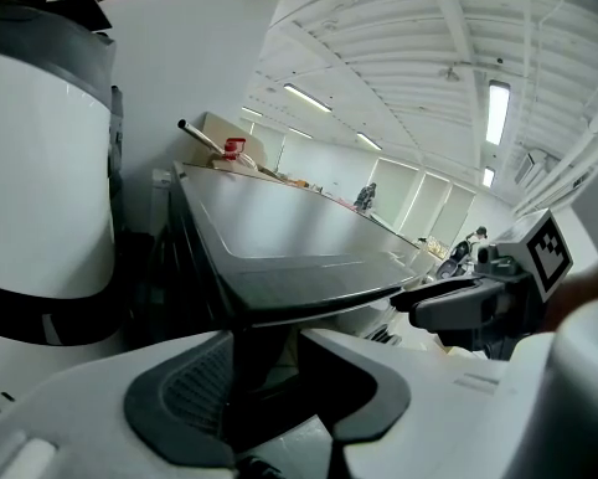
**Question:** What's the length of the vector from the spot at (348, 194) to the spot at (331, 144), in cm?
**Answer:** About 172.5 cm.

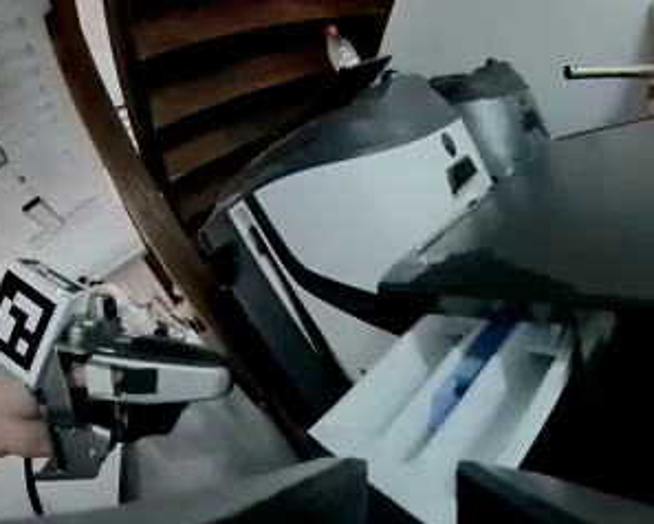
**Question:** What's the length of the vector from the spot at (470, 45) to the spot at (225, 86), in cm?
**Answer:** About 110.5 cm.

